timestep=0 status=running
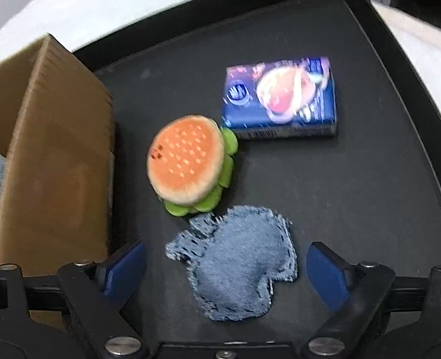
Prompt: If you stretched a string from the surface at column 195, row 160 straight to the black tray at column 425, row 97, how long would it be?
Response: Approximately 13.7 cm.

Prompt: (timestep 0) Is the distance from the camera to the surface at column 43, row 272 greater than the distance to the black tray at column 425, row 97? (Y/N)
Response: N.

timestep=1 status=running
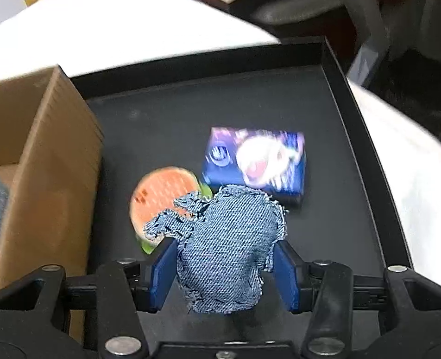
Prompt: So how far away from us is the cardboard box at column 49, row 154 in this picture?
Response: Approximately 18.9 cm.

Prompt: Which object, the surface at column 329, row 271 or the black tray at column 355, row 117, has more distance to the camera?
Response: The black tray at column 355, row 117.

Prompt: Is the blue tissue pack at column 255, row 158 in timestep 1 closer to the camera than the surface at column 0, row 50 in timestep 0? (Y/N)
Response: Y.

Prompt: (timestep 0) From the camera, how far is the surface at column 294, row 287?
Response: Approximately 17.5 cm.

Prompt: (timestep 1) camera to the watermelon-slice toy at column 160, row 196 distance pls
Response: Approximately 22.5 cm.

